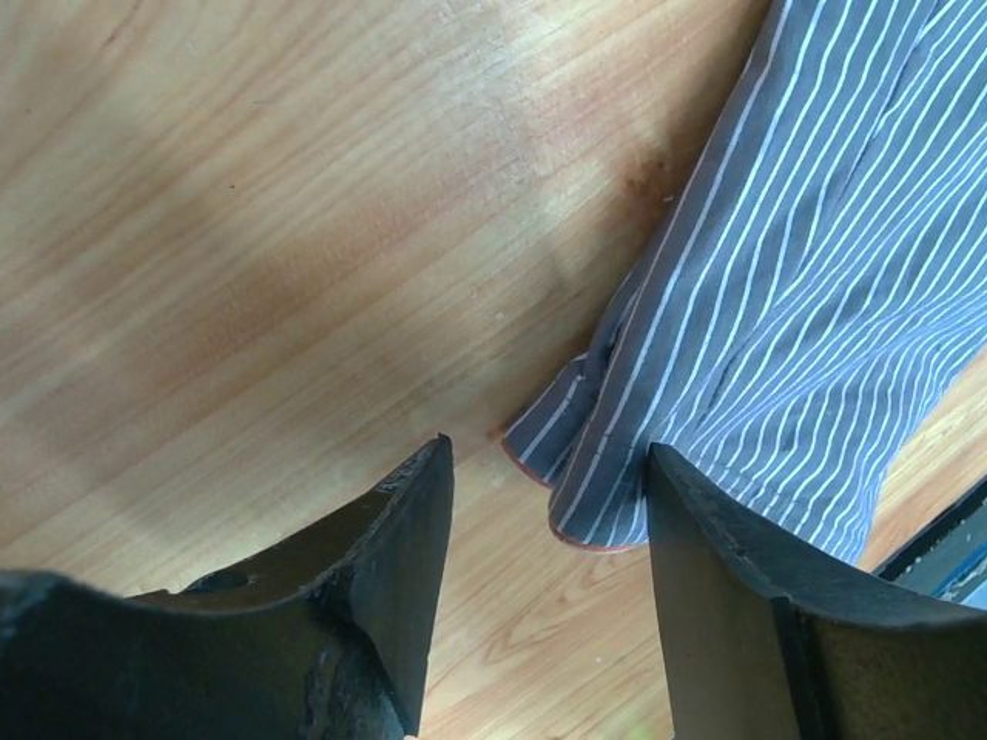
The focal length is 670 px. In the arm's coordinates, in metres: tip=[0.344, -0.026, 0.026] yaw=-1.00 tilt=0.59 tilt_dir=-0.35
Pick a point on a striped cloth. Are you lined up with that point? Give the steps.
Striped cloth: pixel (944, 131)
Going straight down, the gripper lands at: (512, 410)
Offset right in the image ≈ 0.119 m
Offset up in the image ≈ 0.059 m
Image right, in the arm's axes = (cos(yaw), sin(yaw)) = (cos(-1.00), sin(-1.00)) = (0.540, -0.841)
Image up, in the arm's axes = (-sin(yaw), cos(yaw)) = (0.841, 0.540)
Move = offset right · image right + offset up · image up = 0.119 · (0.540, -0.841) + 0.059 · (0.841, 0.540) = (0.114, -0.068) m
Goal = tip + move = (0.344, -0.026) + (0.114, -0.068) = (0.458, -0.094) m
Distance to move = √(0.114² + (-0.068)²) = 0.133 m
Lined up (within 0.02 m)? 0.133 ≥ 0.02, so no
